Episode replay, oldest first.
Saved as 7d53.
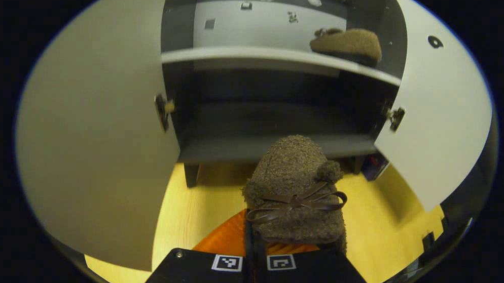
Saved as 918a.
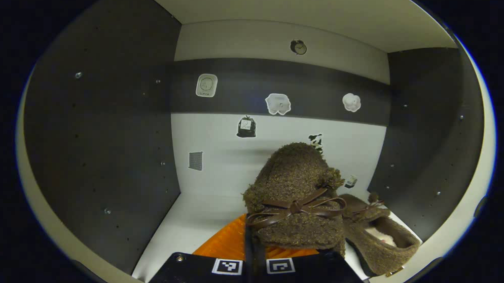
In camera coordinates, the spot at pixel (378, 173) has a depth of 30.2 cm.
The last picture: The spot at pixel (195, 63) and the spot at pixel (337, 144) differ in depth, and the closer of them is the spot at pixel (195, 63).
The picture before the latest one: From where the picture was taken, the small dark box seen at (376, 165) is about 32.0 cm away.
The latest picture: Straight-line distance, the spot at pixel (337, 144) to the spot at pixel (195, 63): 30.0 cm.
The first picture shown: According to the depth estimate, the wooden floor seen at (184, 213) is 28.5 cm from the camera.
